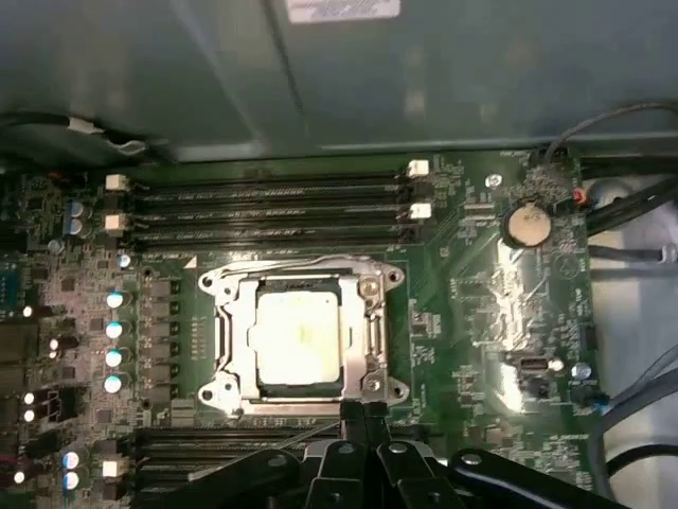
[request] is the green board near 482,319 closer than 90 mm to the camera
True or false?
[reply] false
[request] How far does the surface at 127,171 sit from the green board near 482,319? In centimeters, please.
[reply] 20 cm
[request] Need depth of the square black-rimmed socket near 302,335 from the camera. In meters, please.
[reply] 0.20 m
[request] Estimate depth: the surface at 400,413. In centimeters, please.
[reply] 20 cm
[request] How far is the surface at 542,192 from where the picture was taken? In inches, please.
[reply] 8 in
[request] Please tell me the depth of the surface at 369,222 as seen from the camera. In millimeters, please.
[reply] 211 mm
